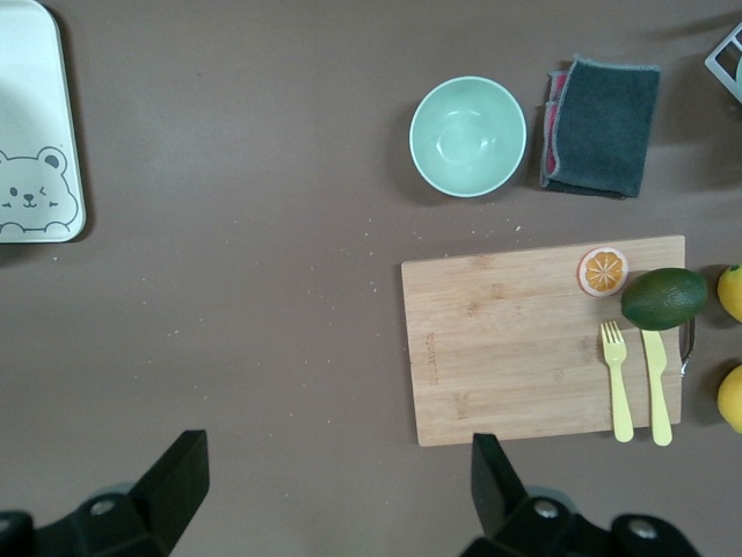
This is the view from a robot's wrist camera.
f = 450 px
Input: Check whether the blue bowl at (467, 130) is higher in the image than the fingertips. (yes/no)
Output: Yes.
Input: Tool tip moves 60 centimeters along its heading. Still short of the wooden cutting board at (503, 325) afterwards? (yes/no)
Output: No.
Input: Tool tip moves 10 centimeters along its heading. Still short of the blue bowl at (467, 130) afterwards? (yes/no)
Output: Yes.
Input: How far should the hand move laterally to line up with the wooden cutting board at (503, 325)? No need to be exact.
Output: Right 0.17 meters.
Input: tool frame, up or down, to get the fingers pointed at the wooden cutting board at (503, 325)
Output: Down.
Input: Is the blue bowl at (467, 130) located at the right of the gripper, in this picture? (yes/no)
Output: Yes.
